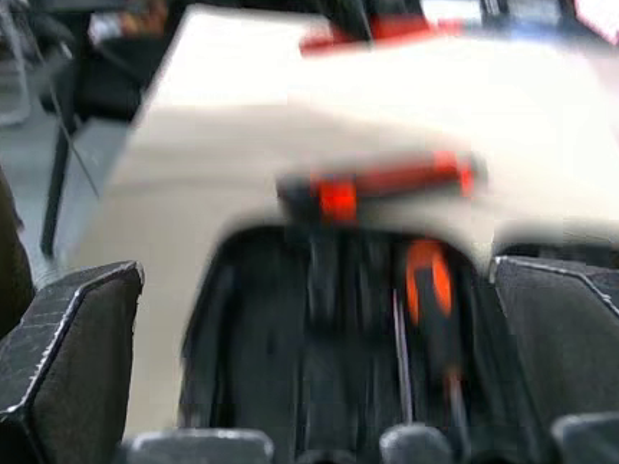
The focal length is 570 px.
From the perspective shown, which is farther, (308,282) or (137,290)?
(308,282)

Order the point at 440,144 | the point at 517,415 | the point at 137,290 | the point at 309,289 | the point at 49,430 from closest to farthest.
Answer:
the point at 49,430 < the point at 137,290 < the point at 517,415 < the point at 309,289 < the point at 440,144

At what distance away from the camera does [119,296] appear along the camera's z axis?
8.8 cm

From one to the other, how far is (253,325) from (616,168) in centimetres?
32.1

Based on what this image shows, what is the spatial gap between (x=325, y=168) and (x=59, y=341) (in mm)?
346

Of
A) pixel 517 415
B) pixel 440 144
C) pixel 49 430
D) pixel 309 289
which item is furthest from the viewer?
pixel 440 144

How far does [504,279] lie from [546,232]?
28.9 cm

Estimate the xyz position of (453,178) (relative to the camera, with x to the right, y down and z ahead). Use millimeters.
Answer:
(96, -36, 386)

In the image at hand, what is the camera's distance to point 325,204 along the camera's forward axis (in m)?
0.35

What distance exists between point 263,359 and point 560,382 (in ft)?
0.61

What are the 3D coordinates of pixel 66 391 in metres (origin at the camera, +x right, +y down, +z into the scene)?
(-0.028, 0.018, 0.063)

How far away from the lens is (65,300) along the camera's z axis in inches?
2.79

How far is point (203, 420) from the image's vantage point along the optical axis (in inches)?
8.43

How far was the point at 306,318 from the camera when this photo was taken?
0.901 ft

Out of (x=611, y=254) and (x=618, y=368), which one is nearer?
(x=618, y=368)

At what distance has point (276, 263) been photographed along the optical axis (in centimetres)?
30.2

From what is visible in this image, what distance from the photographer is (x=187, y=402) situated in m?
0.22

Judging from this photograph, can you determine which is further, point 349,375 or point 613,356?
point 349,375

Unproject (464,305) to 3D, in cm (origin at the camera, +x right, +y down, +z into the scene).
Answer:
(7.5, 3.5, 27.6)

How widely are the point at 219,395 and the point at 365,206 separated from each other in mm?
173

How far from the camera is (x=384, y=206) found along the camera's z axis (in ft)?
1.20

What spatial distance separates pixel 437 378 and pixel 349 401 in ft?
0.13

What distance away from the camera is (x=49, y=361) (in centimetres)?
6.1
